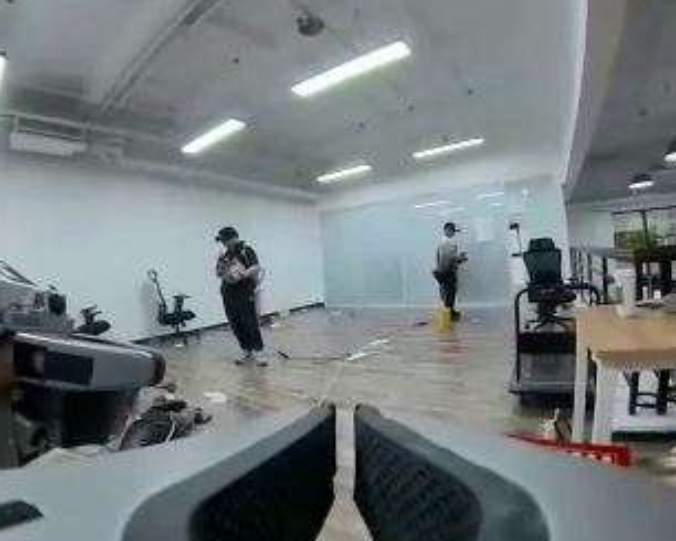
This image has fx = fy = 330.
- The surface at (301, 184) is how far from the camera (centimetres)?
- It's 681.3 cm away.
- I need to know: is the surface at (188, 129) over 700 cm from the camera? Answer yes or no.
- No
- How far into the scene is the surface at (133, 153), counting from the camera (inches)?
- It's 164.7 in away.
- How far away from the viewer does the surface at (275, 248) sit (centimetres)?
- It's about 676.1 cm away.
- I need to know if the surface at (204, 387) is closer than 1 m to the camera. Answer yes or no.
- No
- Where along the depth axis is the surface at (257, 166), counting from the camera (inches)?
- 236.3 in or so.
